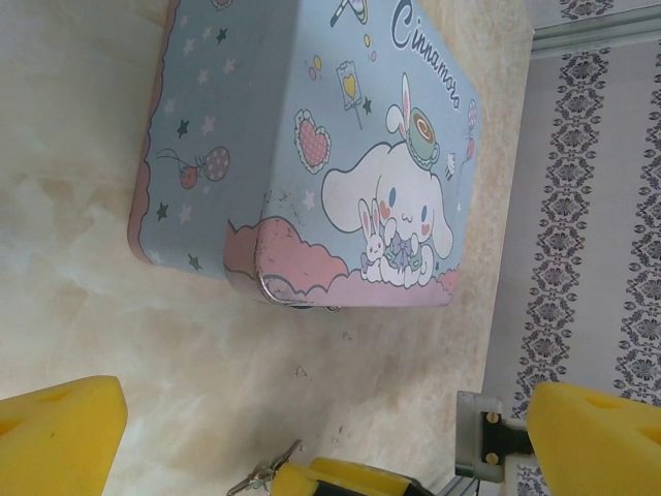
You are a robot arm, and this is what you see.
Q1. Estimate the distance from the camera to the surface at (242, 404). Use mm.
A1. Approximately 218 millimetres.

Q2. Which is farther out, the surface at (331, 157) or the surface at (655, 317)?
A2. the surface at (655, 317)

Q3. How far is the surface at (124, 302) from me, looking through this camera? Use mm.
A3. Approximately 159 millimetres.

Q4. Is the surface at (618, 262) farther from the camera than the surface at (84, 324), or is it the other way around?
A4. Probably the surface at (618, 262).

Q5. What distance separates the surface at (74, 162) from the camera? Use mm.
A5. The depth is 140 millimetres.

